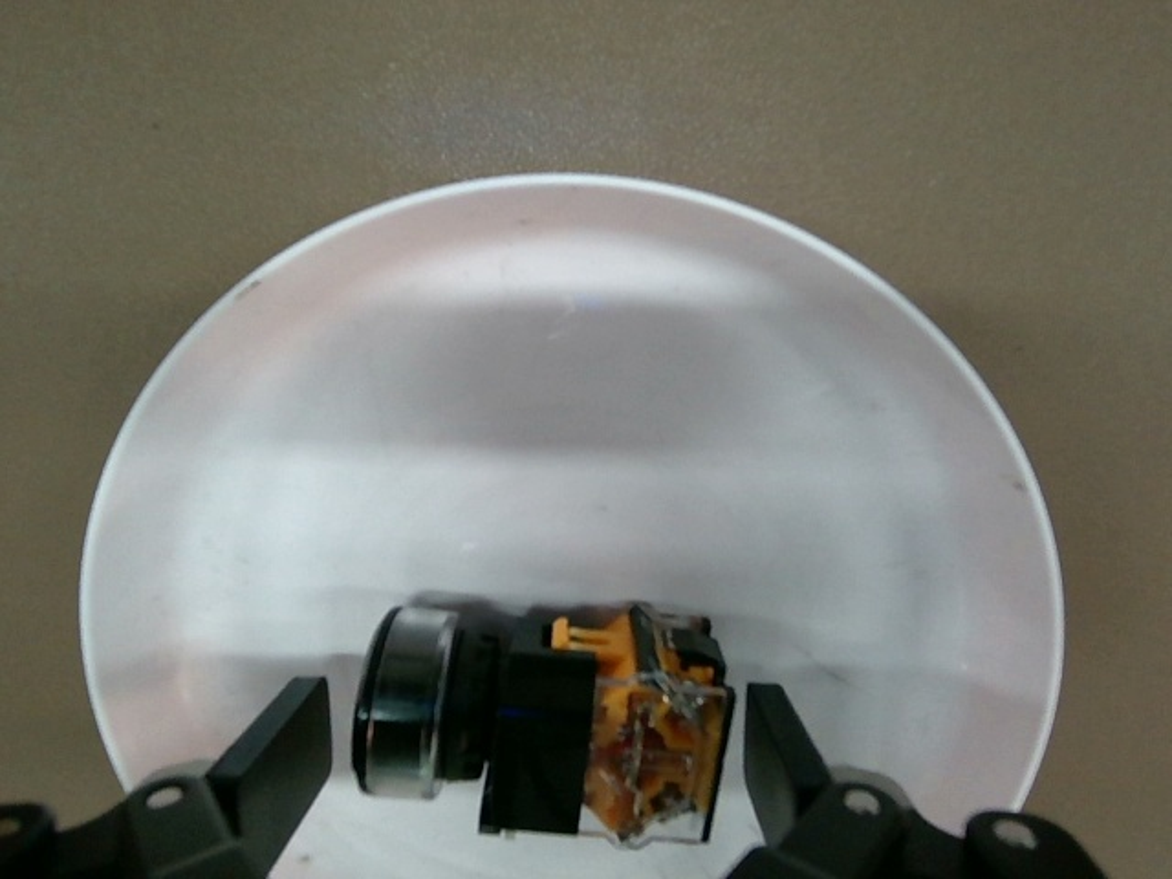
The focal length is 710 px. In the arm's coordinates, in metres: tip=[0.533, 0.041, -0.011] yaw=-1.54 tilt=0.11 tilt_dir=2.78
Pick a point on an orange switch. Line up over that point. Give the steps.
Orange switch: pixel (550, 733)
Spot straight below the gripper: (543, 700)
Offset right in the picture ≈ 0.006 m
Offset up in the picture ≈ 0.017 m (measured parallel to the ground, though from here the point appears below the landing spot)
Picture right, in the arm's axes = (cos(yaw), sin(yaw)) = (cos(-1.54), sin(-1.54)) = (0.031, -1.000)
Picture up, in the arm's axes = (-sin(yaw), cos(yaw)) = (1.000, 0.031)
Move = offset right × picture right + offset up × picture up = 0.006 × (0.031, -1.000) + 0.017 × (1.000, 0.031) = (0.017, -0.005) m
Target = tip + move = (0.533, 0.041) + (0.017, -0.005) = (0.550, 0.036) m
Length of the move = √(0.017² + (-0.005)²) = 0.018 m
Lined up before the move (within 0.02 m)? 0.018 < 0.02, so yes
